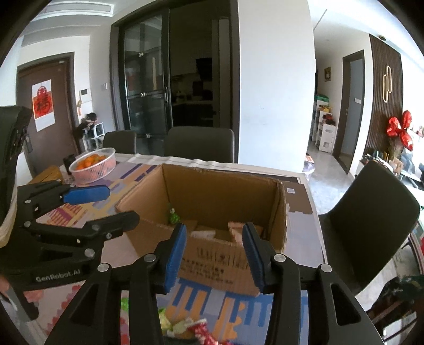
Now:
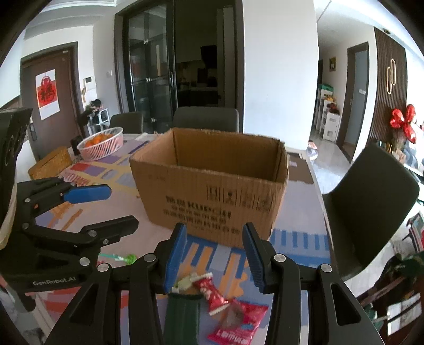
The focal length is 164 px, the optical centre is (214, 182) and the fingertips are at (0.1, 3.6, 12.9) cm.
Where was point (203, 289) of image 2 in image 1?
[197, 335]
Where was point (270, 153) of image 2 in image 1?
[268, 194]
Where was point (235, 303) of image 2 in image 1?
out of view
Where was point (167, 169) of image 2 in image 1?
[153, 226]
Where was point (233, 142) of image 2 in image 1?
[228, 183]
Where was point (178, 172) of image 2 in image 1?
[164, 231]
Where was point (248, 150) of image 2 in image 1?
[244, 190]
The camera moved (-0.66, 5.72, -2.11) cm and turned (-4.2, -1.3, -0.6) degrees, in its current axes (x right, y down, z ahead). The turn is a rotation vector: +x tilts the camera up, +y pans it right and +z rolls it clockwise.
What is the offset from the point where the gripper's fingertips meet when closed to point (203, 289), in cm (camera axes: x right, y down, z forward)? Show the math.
In image 1: (197, 335)
Lens distortion: too large to triangulate
Depth by eye ~ 19.3 cm
Right of the camera ~ -1.5 cm
Down from the camera ~ 14.9 cm
From the fingertips = (right, down, depth) - fingertips = (-1.5, 14.9, 19.3) - (0.1, 3.6, 12.9) = (-1.6, 11.3, 6.4) cm
Would closing now pinch that exact spot? no
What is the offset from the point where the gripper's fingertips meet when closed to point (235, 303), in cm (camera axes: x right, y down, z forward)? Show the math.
In image 1: out of view, so can't triangulate
Depth by eye ~ 18.1 cm
Right of the camera ~ 3.0 cm
Down from the camera ~ 16.9 cm
From the fingertips = (right, down, depth) - fingertips = (3.0, 16.9, 18.1) - (0.1, 3.6, 12.9) = (2.9, 13.3, 5.2) cm
Would closing now pinch that exact spot? no
